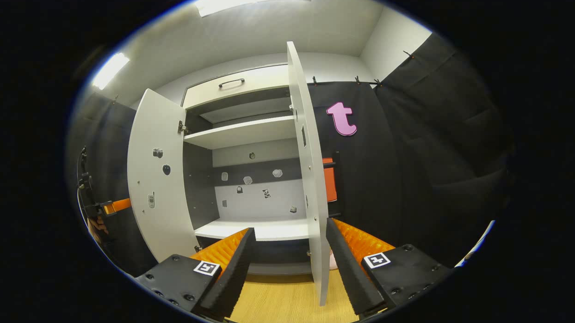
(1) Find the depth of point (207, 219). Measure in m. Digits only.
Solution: 0.602
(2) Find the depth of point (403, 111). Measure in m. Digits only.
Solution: 0.718
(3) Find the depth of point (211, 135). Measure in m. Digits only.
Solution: 0.522
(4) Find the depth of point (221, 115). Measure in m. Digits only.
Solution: 0.686
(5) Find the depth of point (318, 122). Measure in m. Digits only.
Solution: 0.938
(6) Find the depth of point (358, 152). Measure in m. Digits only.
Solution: 0.883
